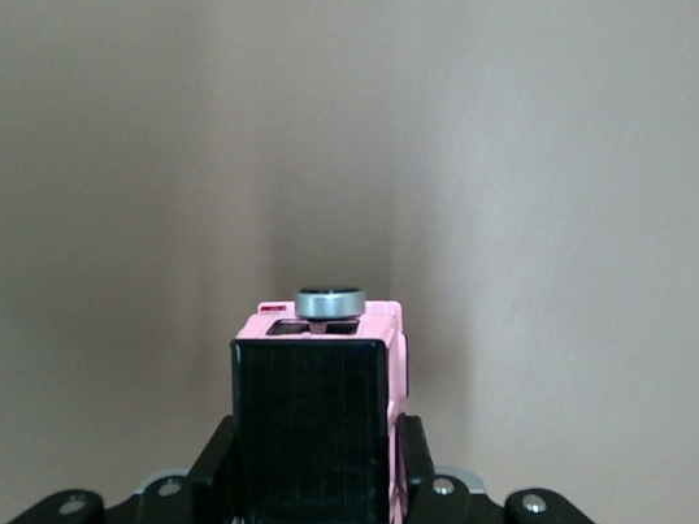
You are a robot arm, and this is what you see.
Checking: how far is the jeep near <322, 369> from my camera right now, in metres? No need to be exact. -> approx. 0.13 metres
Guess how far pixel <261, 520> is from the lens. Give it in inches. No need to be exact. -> approx. 5 inches
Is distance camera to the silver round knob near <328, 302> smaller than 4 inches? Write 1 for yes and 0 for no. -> 0
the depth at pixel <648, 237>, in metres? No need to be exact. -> approx. 0.19 metres
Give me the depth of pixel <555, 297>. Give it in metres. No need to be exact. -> approx. 0.20 metres
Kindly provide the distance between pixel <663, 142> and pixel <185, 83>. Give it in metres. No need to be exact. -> approx. 0.20 metres
